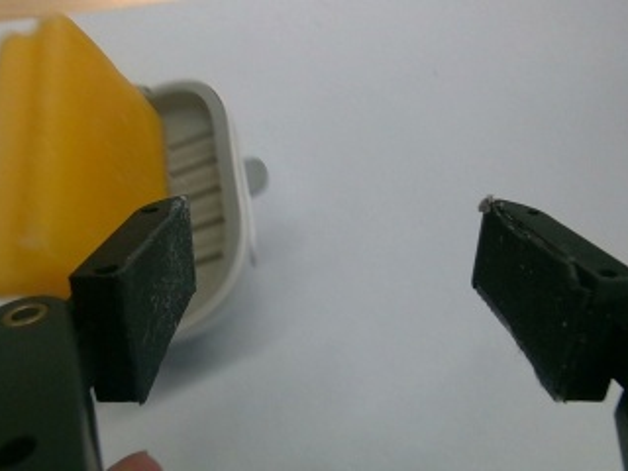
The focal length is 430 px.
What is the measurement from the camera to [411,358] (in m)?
0.221

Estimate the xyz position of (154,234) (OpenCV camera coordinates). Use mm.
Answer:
(-32, 0, 85)

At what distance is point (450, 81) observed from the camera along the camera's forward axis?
0.341m

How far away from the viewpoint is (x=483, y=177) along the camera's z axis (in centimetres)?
29.5

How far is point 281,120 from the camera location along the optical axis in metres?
0.283

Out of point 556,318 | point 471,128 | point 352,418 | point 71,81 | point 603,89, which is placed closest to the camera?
point 556,318

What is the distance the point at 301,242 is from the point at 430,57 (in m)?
0.214

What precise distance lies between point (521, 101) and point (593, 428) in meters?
0.244

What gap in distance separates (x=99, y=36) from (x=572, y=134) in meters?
0.358

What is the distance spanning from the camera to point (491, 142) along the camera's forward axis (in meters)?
0.314

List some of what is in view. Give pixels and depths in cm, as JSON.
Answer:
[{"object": "dish", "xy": [212, 185], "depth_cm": 20.1}, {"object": "sponge", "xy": [53, 156], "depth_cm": 13.1}]

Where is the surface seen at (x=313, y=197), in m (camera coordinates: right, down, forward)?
(-0.001, -0.023, 0.258)

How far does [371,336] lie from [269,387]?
0.059 metres

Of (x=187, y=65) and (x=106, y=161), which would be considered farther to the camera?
(x=187, y=65)

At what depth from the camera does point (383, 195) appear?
27.0 centimetres

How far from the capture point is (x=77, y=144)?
14.2 cm

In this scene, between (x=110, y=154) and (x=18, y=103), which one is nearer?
(x=18, y=103)

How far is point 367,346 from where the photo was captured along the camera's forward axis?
0.220m
